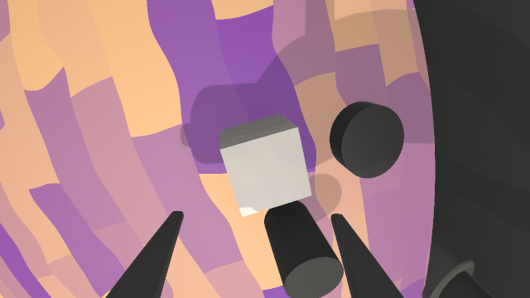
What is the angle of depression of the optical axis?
approx. 70 deg
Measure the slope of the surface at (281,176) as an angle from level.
approx. 0 deg
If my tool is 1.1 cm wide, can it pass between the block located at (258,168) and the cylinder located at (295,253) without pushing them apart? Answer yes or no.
yes
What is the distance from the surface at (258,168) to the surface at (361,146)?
approx. 7.6 cm
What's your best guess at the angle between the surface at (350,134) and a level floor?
approx. 0 deg
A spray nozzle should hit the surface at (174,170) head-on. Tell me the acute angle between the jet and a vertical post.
approx. 0 deg
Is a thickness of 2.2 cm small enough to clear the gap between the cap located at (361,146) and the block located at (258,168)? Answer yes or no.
yes
